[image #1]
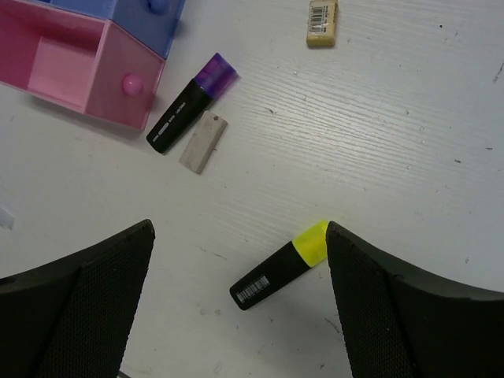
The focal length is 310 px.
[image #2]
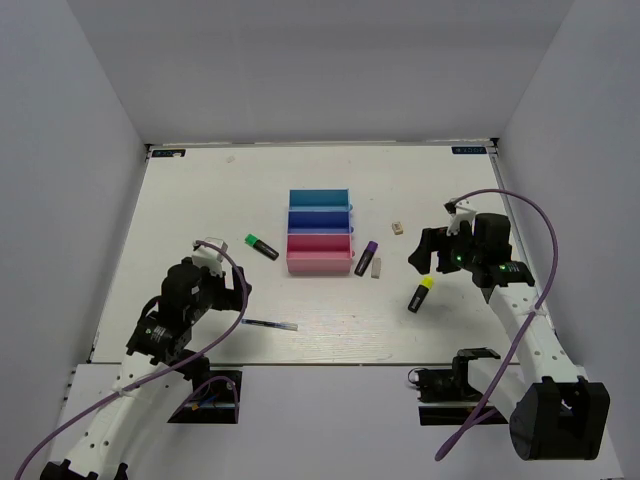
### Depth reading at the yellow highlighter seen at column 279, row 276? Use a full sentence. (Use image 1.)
The distance from the camera to the yellow highlighter seen at column 279, row 276 is 254 millimeters.

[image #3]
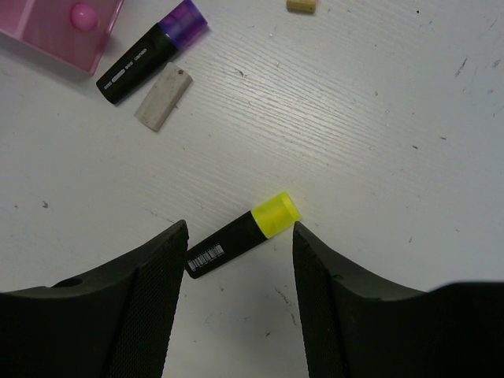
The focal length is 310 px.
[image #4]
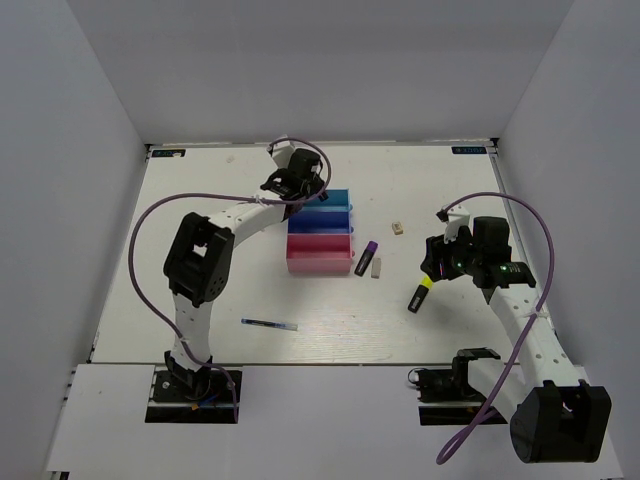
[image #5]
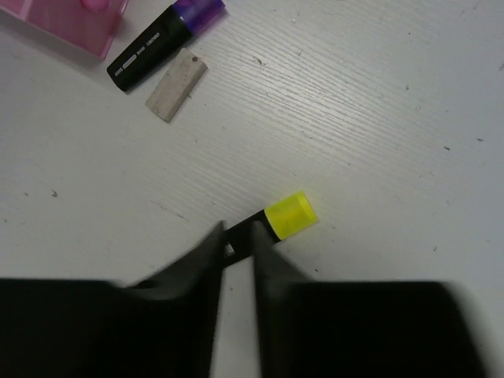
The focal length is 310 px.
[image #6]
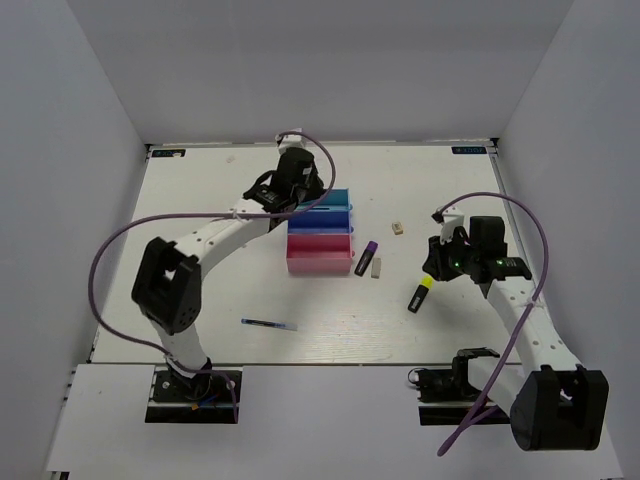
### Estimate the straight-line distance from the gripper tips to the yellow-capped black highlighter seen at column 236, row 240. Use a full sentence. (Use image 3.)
The separation between the fingertips and the yellow-capped black highlighter seen at column 236, row 240 measures 101 millimeters.

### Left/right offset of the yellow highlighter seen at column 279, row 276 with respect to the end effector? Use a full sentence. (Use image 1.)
The off-center distance of the yellow highlighter seen at column 279, row 276 from the gripper centerline is 29 millimeters right.

